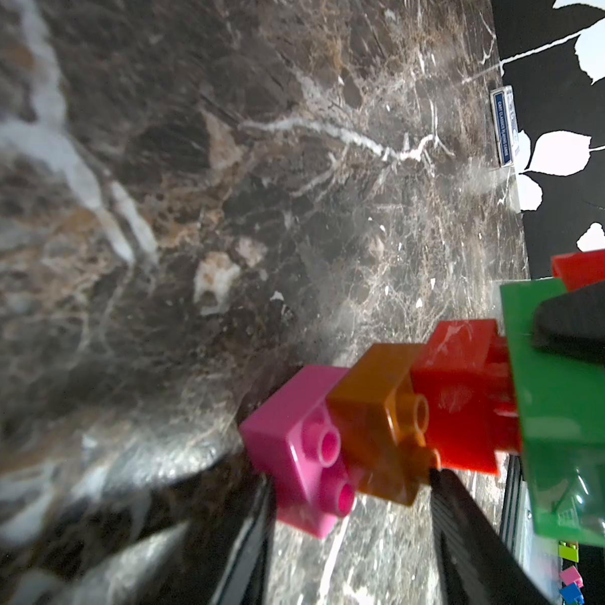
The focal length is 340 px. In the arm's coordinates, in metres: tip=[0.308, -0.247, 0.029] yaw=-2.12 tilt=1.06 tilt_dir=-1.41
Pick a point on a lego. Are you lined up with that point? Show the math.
Lego: pixel (291, 435)
Spot straight below the gripper: (345, 485)
Offset right in the image ≈ -0.017 m
Offset up in the image ≈ 0.015 m
Image right, in the arm's axes = (cos(yaw), sin(yaw)) = (cos(-2.12), sin(-2.12)) = (-0.522, -0.853)
Image up, in the arm's axes = (-sin(yaw), cos(yaw)) = (0.853, -0.522)
Move = offset right · image right + offset up · image up = -0.017 · (-0.522, -0.853) + 0.015 · (0.853, -0.522) = (0.022, 0.007) m
New position = tip + move = (0.308, -0.247) + (0.022, 0.007) = (0.330, -0.240) m
Length of the move = √(0.022² + 0.007²) = 0.023 m
Lined up (within 0.02 m)? 0.023 ≥ 0.02, so no
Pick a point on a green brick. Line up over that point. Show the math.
Green brick: pixel (581, 448)
Spot straight below the gripper: (345, 485)
Offset right in the image ≈ 0.001 m
Offset up in the image ≈ 0.018 m
Image right, in the arm's axes = (cos(yaw), sin(yaw)) = (cos(-2.12), sin(-2.12)) = (-0.522, -0.853)
Image up, in the arm's axes = (-sin(yaw), cos(yaw)) = (0.853, -0.522)
Move = offset right · image right + offset up · image up = 0.001 · (-0.522, -0.853) + 0.018 · (0.853, -0.522) = (0.015, -0.010) m
New position = tip + move = (0.308, -0.247) + (0.015, -0.010) = (0.323, -0.257) m
Length of the move = √(0.015² + (-0.010)²) = 0.018 m
Lined up already (within 0.02 m)? 0.018 < 0.02, so yes
